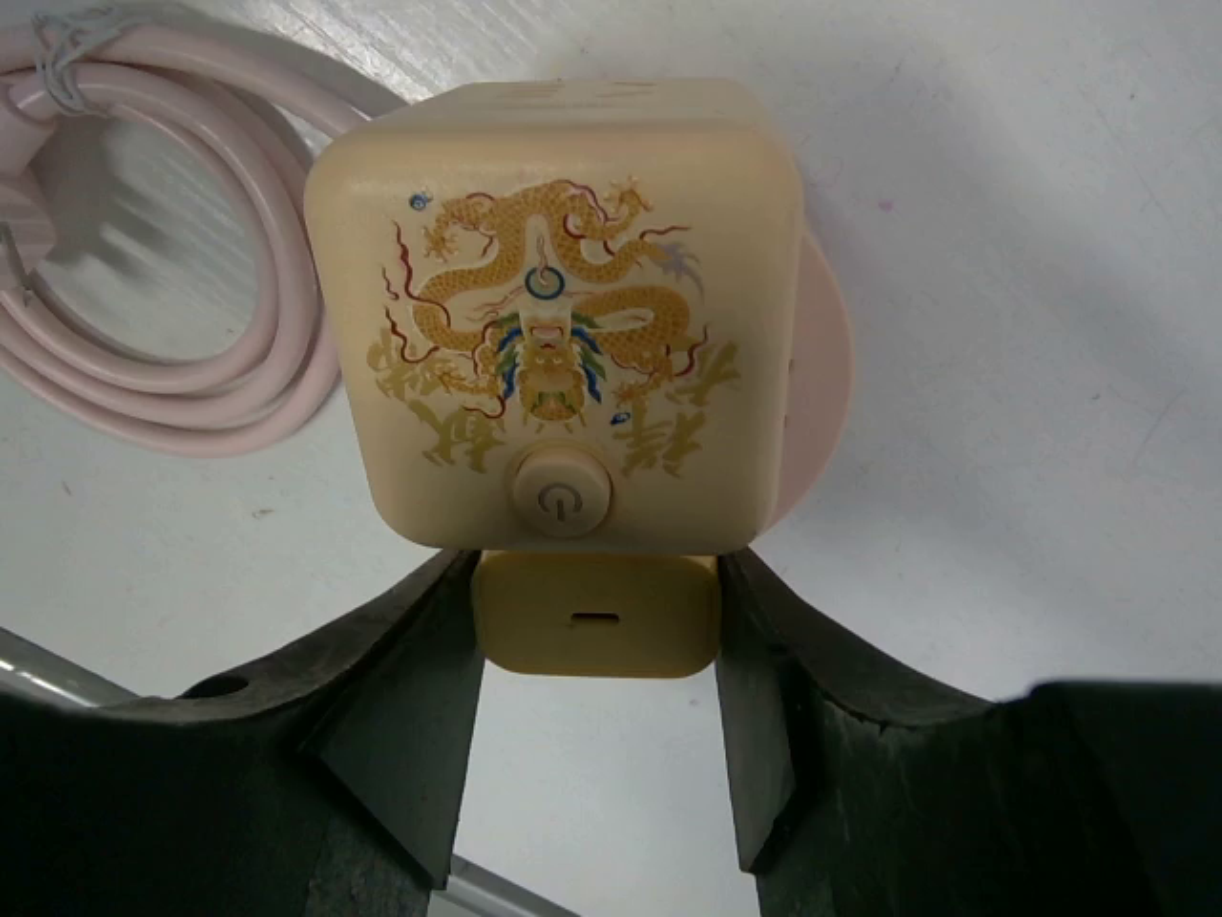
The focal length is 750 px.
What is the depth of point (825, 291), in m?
0.156
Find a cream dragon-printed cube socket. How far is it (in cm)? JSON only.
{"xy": [558, 262], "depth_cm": 8.4}
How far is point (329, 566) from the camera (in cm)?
22.6
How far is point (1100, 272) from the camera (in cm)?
16.4
